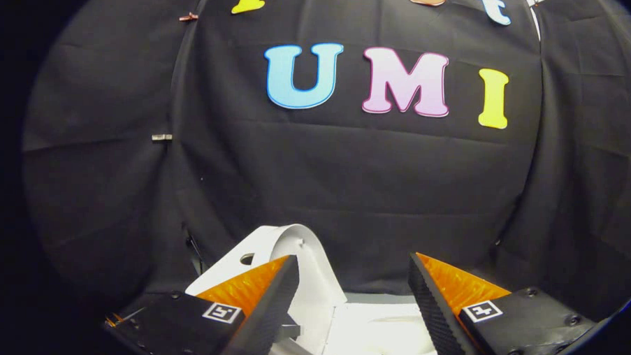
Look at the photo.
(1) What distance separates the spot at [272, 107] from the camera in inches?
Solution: 36.9in
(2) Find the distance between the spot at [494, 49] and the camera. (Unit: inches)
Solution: 25.6in
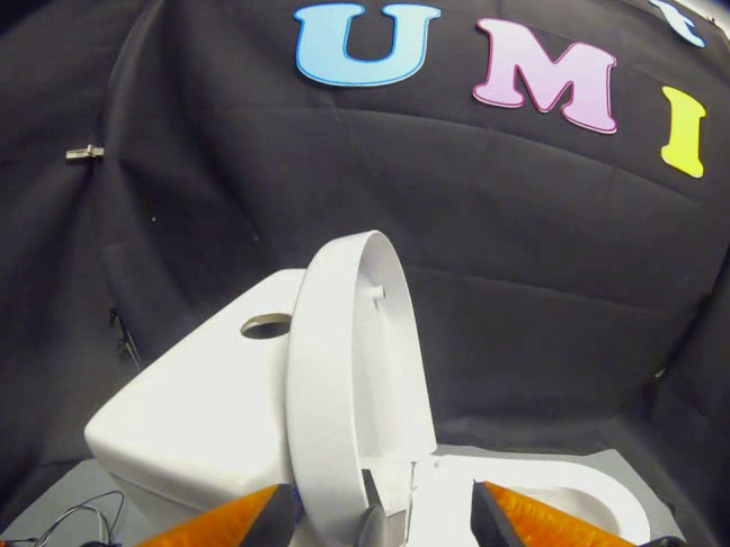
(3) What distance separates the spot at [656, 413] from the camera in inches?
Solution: 33.7in
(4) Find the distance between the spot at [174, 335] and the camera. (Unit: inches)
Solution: 40.9in
